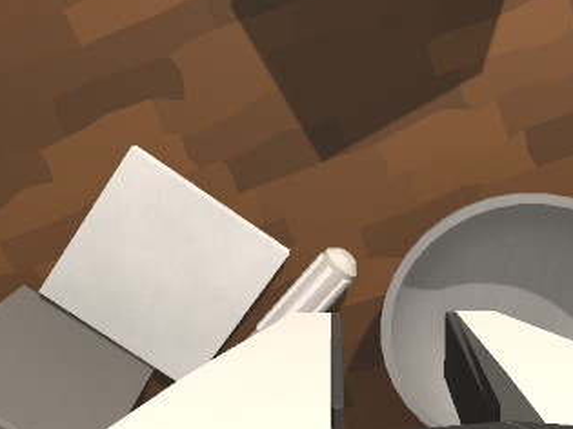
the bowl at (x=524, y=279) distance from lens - 19.1 centimeters
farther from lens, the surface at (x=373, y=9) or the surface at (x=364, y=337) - the surface at (x=364, y=337)
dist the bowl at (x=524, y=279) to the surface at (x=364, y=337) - 5.8 centimeters
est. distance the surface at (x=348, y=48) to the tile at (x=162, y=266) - 9.6 centimeters
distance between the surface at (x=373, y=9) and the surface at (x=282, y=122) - 4.6 centimeters
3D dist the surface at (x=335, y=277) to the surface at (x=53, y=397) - 9.1 centimeters
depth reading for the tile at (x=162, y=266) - 20.2 centimeters
